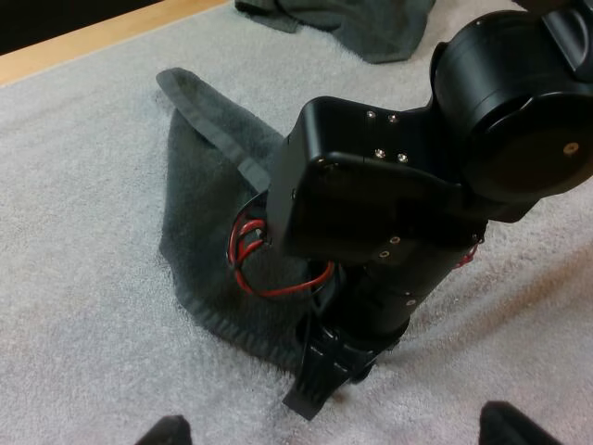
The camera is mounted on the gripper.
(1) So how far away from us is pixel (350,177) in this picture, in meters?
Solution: I'd estimate 0.218 m.
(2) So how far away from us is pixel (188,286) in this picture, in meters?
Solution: I'd estimate 0.436 m.
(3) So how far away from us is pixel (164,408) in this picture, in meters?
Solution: I'd estimate 0.392 m.
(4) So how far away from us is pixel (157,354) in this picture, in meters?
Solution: I'd estimate 0.411 m.
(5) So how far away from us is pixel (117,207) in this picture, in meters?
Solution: I'd estimate 0.484 m.
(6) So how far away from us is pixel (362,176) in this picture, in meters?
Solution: I'd estimate 0.218 m.
